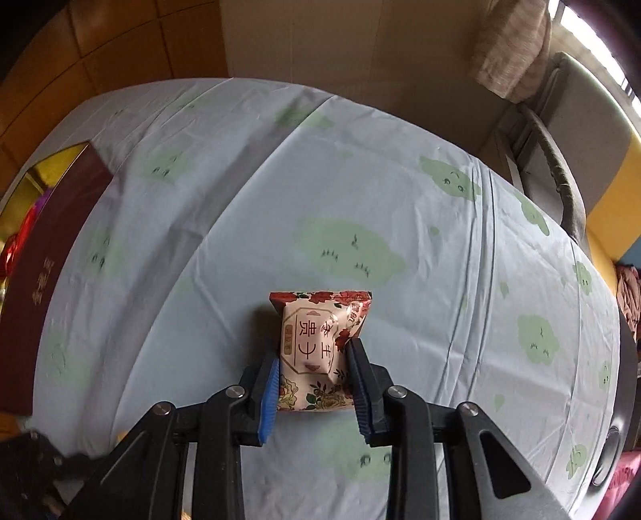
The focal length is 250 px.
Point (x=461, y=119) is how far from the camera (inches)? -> about 30.0 in
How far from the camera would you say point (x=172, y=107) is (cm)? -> about 22.0 cm
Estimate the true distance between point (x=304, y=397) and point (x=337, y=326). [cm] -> about 3.5 cm
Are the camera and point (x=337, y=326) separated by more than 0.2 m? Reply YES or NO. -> NO
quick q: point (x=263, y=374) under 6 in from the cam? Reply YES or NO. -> YES
